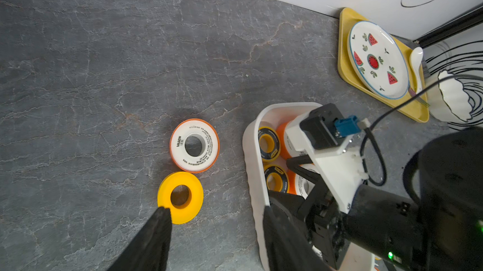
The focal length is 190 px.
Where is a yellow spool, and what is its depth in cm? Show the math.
Position in the image: (196, 199)
Opposite edges: (165, 177), (196, 215)
Size in pixels = sqrt((196 - 165)^2 + (215 - 177)^2) = 49 px
Real size: about 6.0 cm
Distance = focal length * real size / size in pixels = 190 * 6.0 / 49 = 23.3 cm
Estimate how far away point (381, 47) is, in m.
0.508
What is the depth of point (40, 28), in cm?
25.8
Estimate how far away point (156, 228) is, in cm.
7.6
